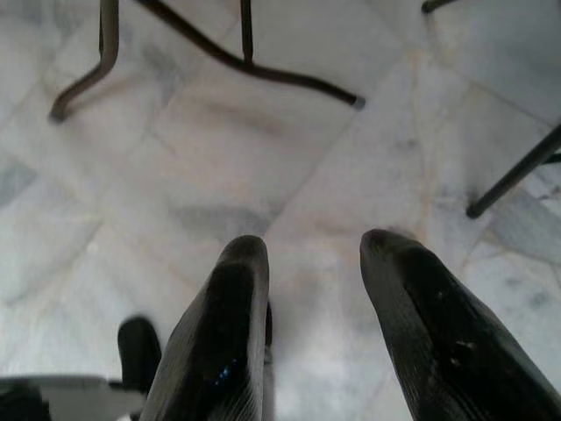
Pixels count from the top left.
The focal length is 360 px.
The surface at <526, 157> or the surface at <2, 59>, farther from camera?

surface at <2, 59>

Estimate the camera's range to the surface at <493, 233>. Give it in cm. Digits only.

64.4

Report the point-to-point distance between the surface at <526, 157> and the surface at <230, 171>. Give it in cm. Digits only.

48.4

Can you estimate how far the surface at <47, 198> is from the surface at <459, 165>? Give it in cm. Digits only.

81.6

need distance the surface at <2, 59> to the surface at <493, 233>
Give it in cm. Digits only.

112.2

